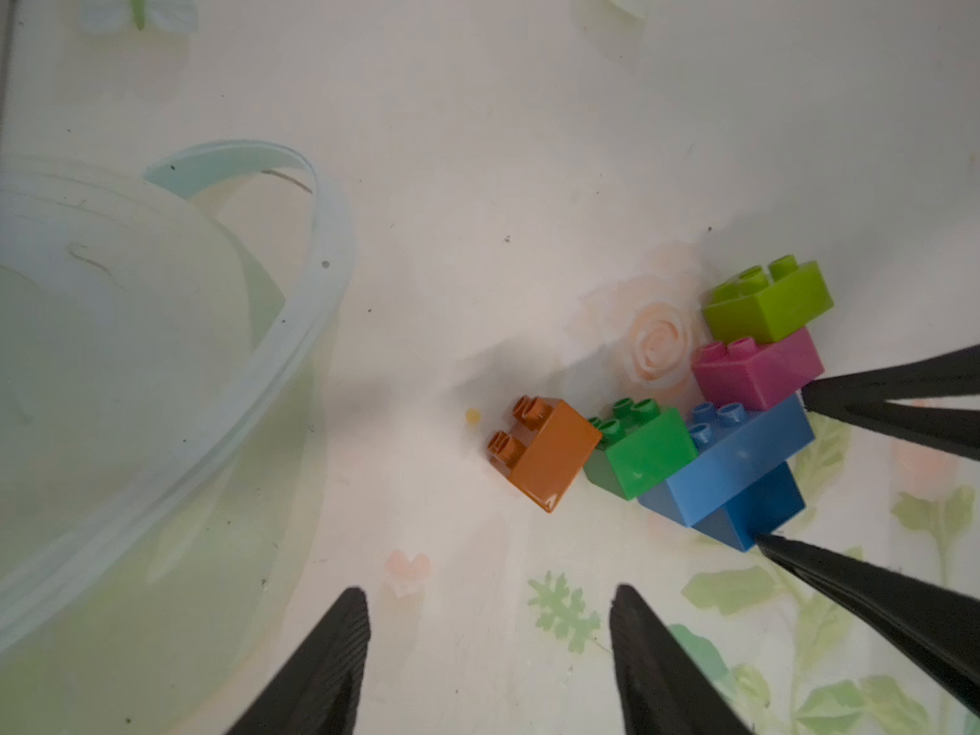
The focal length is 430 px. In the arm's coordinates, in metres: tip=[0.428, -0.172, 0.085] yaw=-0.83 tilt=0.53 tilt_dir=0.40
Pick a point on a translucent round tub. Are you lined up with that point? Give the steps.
Translucent round tub: pixel (318, 264)
Spot straight below the gripper: (456, 508)
Gap right in the picture ≈ -0.054 m
Gap up in the picture ≈ 0.091 m
Picture right, in the arm's axes = (cos(yaw), sin(yaw)) = (cos(-0.83), sin(-0.83)) = (0.675, -0.738)
Picture up, in the arm's axes = (-sin(yaw), cos(yaw)) = (0.738, 0.675)
Move = gap right × picture right + gap up × picture up = -0.054 × (0.675, -0.738) + 0.091 × (0.738, 0.675) = (0.031, 0.101) m
Target = tip + move = (0.428, -0.172) + (0.031, 0.101) = (0.459, -0.071) m
Distance to move = √(0.031² + 0.101²) = 0.106 m
Lined up (within 0.02 m)? 0.106 ≥ 0.02, so no
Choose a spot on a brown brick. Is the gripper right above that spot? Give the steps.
Brown brick: pixel (546, 454)
Spot straight below the gripper: (456, 508)
Gap right in the picture ≈ 0.029 m
Gap up in the picture ≈ 0.025 m
Picture right, in the arm's axes = (cos(yaw), sin(yaw)) = (cos(-0.83), sin(-0.83)) = (0.675, -0.738)
Picture up, in the arm's axes = (-sin(yaw), cos(yaw)) = (0.738, 0.675)
Move = gap right × picture right + gap up × picture up = 0.029 × (0.675, -0.738) + 0.025 × (0.738, 0.675) = (0.038, -0.005) m
Target = tip + move = (0.428, -0.172) + (0.038, -0.005) = (0.466, -0.177) m
Distance to move = √(0.038² + (-0.005)²) = 0.038 m
Lined up (within 0.02 m)? 0.038 ≥ 0.02, so no
